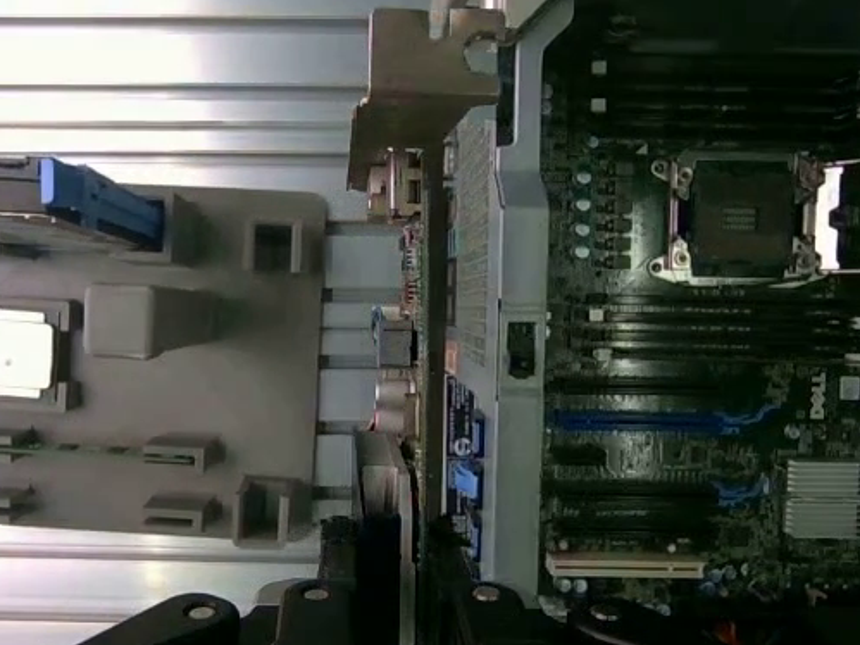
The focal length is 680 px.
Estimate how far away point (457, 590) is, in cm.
11.1
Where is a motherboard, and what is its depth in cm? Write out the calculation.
Pixel: (729, 378)
Edges: (726, 57), (726, 599)
Size in the image = 599 - 57 = 542 px
Physical size ≈ 30.5 cm
Distance from the camera = focal length * physical size / size in the image = 680 * 30.5 / 542 = 38.3 cm
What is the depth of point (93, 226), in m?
0.286
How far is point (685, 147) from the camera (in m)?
0.379
